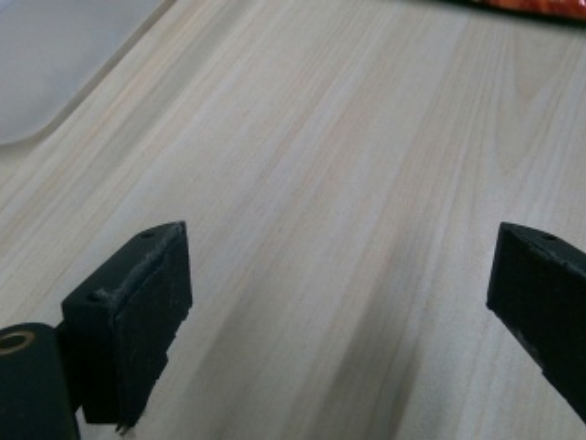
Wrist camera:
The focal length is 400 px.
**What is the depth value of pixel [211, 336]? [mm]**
123 millimeters

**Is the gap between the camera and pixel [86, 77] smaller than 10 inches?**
yep

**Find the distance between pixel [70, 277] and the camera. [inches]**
5.0 inches

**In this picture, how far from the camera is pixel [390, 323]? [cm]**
12.7 centimeters

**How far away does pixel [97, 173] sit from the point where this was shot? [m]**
0.145 meters

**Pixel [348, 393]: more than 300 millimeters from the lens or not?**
nope

